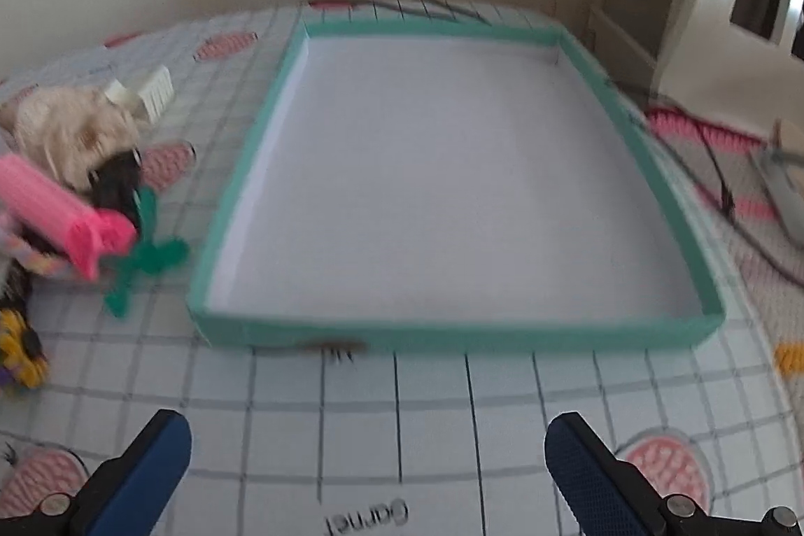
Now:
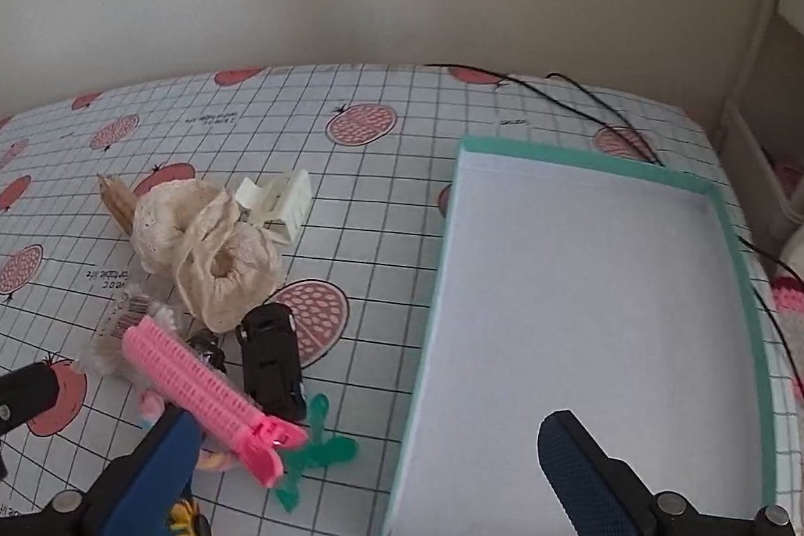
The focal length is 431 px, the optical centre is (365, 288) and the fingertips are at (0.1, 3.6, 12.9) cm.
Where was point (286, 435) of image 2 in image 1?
[114, 229]
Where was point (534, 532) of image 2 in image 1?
[391, 300]
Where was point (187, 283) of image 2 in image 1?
[53, 150]
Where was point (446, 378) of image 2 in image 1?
[280, 183]
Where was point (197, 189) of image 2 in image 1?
[73, 91]
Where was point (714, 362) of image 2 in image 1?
[588, 162]
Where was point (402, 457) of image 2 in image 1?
[222, 228]
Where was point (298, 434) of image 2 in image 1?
[126, 227]
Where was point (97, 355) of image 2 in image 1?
out of view
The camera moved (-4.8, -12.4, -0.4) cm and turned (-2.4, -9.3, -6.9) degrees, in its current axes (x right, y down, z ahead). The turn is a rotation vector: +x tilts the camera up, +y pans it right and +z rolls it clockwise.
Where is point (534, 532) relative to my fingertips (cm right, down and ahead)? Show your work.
Match in image 1: (391, 300)
Lens distortion: too large to triangulate
Estimated depth: about 18.6 cm
Right of the camera: about 8.8 cm
Down from the camera: about 12.8 cm
From the fingertips = (right, down, depth) - fingertips = (8.8, 12.8, 18.6) - (0.1, 3.6, 12.9) = (8.7, 9.2, 5.7) cm
Between the fingers? no
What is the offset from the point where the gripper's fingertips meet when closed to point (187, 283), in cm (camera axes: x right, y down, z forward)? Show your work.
Match in image 1: (53, 150)
Lens distortion: too large to triangulate
Estimated depth: about 25.5 cm
Right of the camera: about -11.2 cm
Down from the camera: about -0.3 cm
From the fingertips = (right, down, depth) - fingertips = (-11.2, -0.3, 25.5) - (0.1, 3.6, 12.9) = (-11.3, -3.9, 12.6) cm
Between the fingers? no
